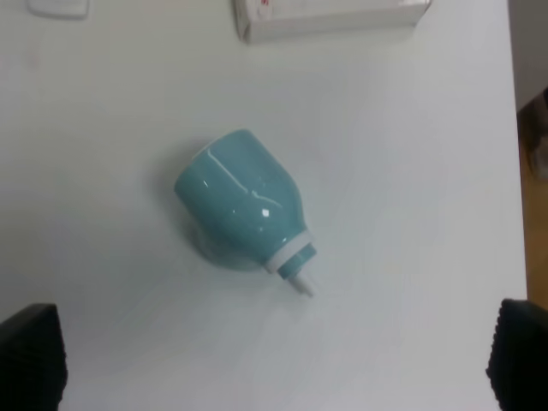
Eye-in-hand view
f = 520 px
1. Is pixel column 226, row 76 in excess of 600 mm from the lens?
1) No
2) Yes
1
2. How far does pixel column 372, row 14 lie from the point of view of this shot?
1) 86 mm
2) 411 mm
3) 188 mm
2
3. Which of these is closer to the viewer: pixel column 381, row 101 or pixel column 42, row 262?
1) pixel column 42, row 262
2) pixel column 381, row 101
1
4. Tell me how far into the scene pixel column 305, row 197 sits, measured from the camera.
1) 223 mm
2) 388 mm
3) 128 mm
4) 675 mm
2
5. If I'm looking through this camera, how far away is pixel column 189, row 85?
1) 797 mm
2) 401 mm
2
